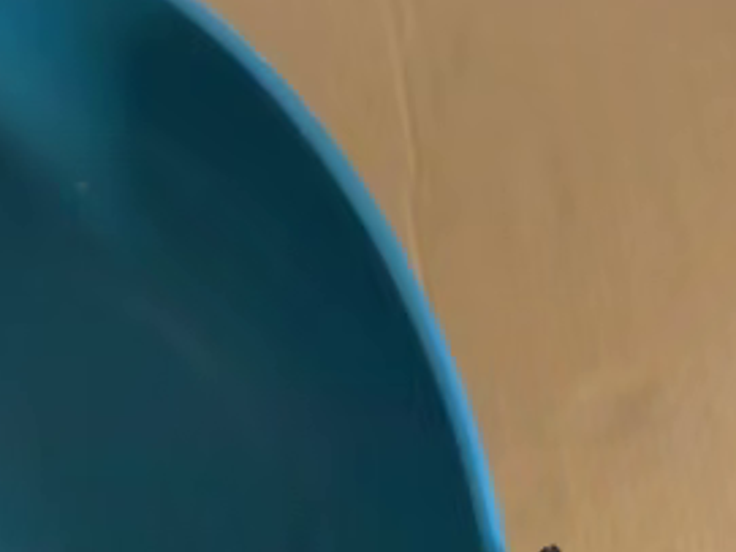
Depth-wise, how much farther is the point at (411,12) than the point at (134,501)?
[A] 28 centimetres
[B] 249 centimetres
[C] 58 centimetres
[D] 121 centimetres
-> [A]
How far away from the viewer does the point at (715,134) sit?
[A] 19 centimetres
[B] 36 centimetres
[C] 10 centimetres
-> [B]
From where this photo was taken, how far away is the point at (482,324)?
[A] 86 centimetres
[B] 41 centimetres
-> [B]
